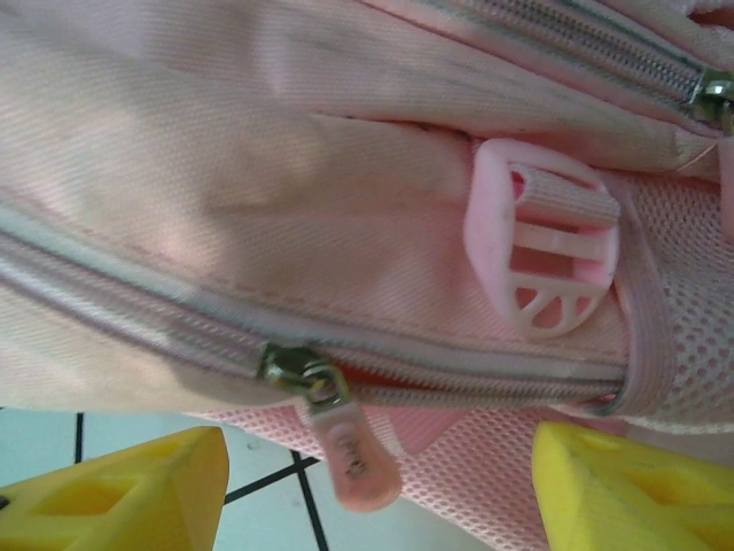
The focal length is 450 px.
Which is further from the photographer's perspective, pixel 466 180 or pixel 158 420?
pixel 158 420

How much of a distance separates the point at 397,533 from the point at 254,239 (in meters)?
0.148

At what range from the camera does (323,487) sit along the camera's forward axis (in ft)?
0.626

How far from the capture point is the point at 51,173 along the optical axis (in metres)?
0.070

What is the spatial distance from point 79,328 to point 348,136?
0.183 feet

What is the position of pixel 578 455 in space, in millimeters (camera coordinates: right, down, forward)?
(35, 29, 74)

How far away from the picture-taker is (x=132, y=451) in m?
0.079

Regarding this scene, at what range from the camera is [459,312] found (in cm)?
9.0

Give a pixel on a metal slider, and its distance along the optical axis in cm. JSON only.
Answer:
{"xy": [293, 367], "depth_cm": 7.9}

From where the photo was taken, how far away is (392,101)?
0.284ft

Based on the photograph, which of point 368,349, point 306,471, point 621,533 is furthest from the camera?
point 306,471

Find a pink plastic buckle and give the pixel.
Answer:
(548, 247)

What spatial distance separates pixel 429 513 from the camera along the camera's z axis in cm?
17.8

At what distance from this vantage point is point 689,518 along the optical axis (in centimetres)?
5.7

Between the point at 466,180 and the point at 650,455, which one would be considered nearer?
the point at 650,455

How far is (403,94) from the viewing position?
0.286ft

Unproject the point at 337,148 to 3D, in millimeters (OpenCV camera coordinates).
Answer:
(-5, -24, 81)

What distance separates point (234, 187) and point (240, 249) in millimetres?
10
